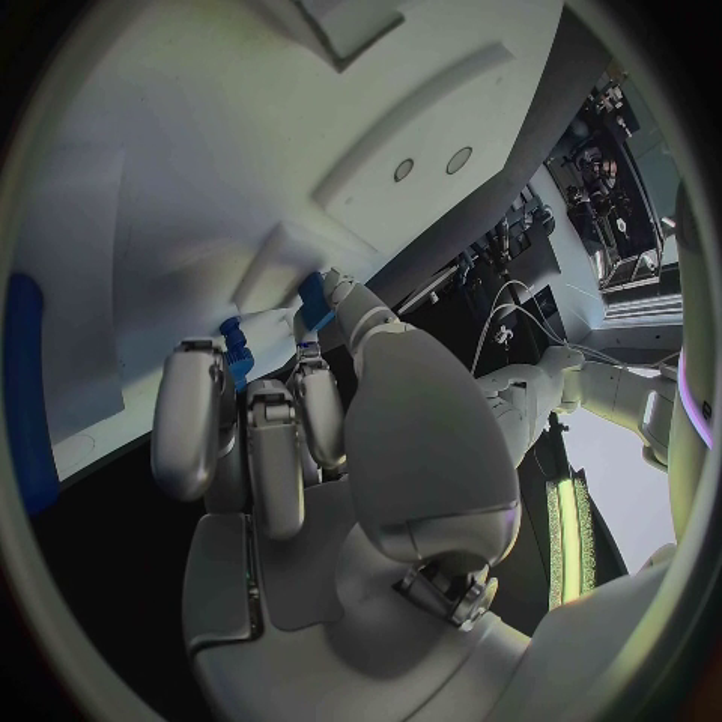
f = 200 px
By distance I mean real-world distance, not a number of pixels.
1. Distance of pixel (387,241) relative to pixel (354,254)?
1.3 inches
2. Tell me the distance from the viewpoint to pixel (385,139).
2.6 inches
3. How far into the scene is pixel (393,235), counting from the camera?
6.1 inches
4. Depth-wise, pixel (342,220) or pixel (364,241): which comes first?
Pixel (342,220)
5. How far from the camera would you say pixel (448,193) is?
5.4 inches
